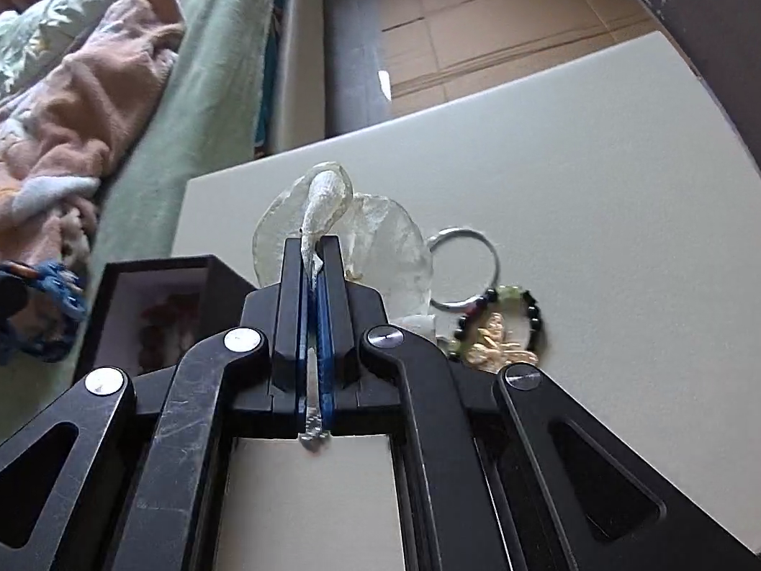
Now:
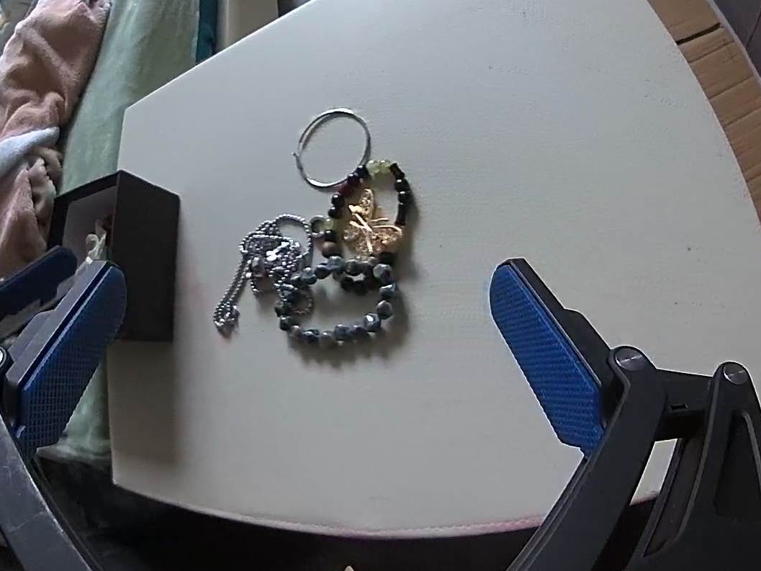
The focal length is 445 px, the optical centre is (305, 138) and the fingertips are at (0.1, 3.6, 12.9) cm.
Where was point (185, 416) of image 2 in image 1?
[243, 525]
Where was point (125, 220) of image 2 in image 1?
[212, 308]
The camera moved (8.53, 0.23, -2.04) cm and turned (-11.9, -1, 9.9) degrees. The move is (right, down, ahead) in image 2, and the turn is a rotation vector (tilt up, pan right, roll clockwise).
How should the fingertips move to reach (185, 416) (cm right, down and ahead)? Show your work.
Match in image 1: (243, 525)
Lens distortion: too large to triangulate
Depth ≈ 24.9 cm
Right of the camera ≈ -8.1 cm
Down from the camera ≈ 18.7 cm
Offset = (right, down, depth) - fingertips = (-8.1, 18.7, 24.9) - (0.1, 3.6, 12.9) = (-8.2, 15.1, 12.0) cm
Would the fingertips close on that exact spot? no
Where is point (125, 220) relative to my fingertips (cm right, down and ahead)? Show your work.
Match in image 1: (212, 308)
Lens distortion: too large to triangulate
Depth ≈ 28.3 cm
Right of the camera ≈ -12.3 cm
Down from the camera ≈ 5.6 cm
Offset = (right, down, depth) - fingertips = (-12.3, 5.6, 28.3) - (0.1, 3.6, 12.9) = (-12.4, 2.0, 15.4) cm
Would the fingertips close on that exact spot? no
